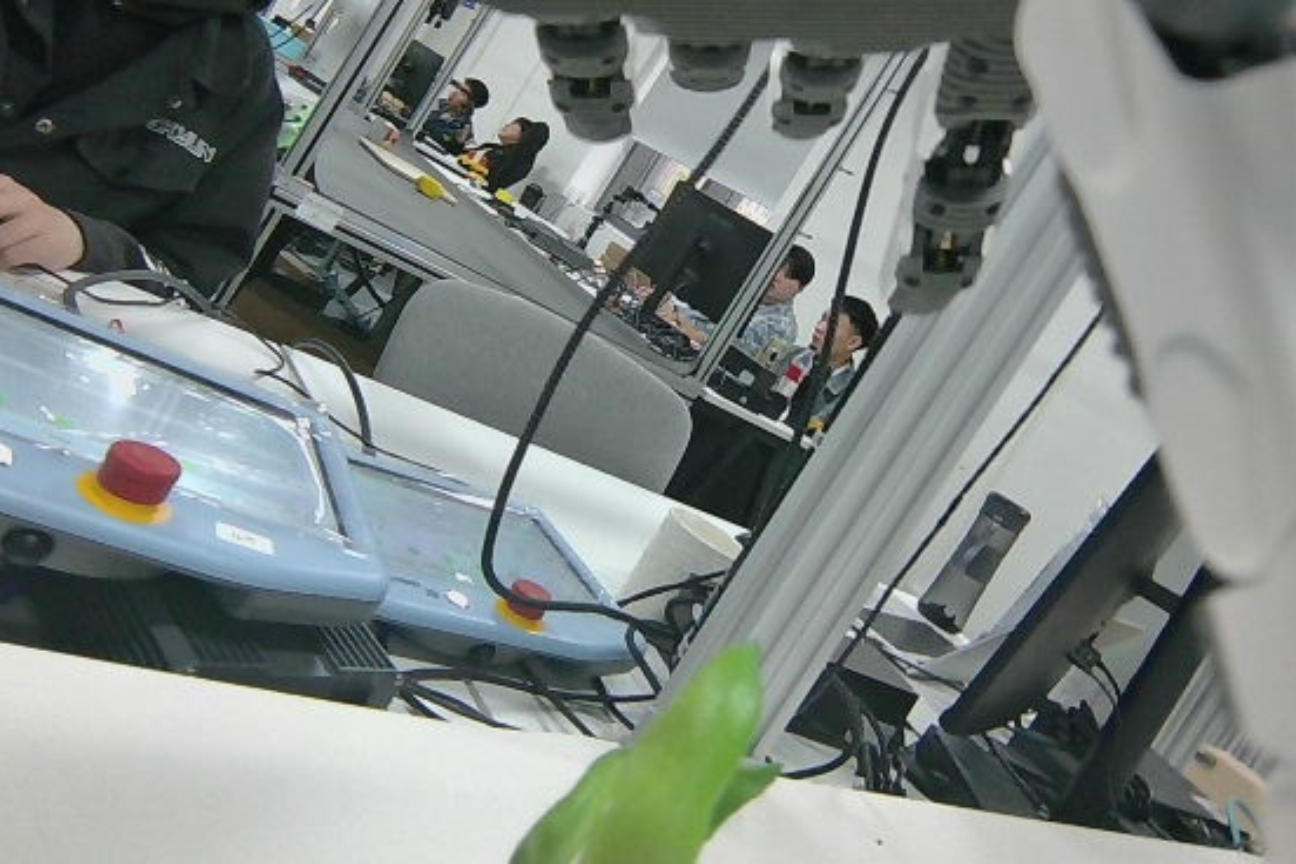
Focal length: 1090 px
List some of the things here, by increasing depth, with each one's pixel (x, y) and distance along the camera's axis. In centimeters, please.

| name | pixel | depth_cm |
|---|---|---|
| green pepper | [656, 799] | 20.7 |
| black computer monitor | [1118, 557] | 85.1 |
| gray chair | [473, 351] | 127.3 |

